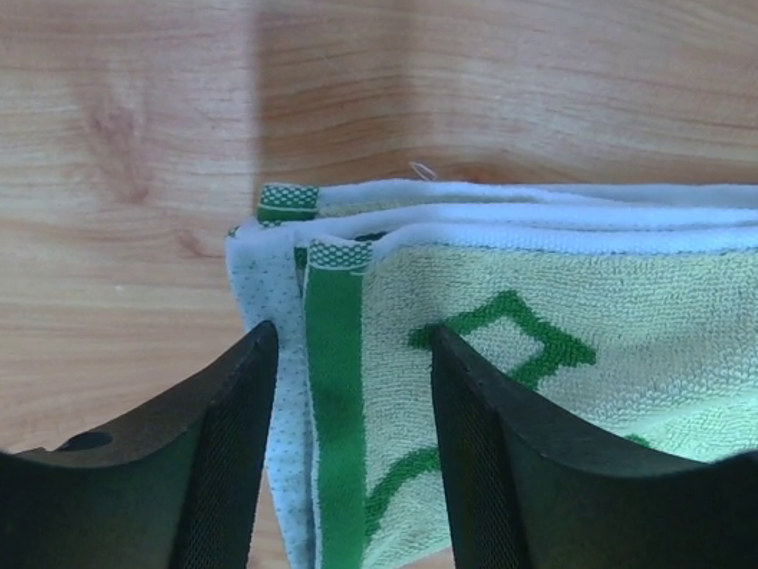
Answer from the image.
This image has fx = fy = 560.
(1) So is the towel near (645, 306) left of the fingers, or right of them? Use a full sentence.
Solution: Measured against the claw, the towel near (645, 306) lies right.
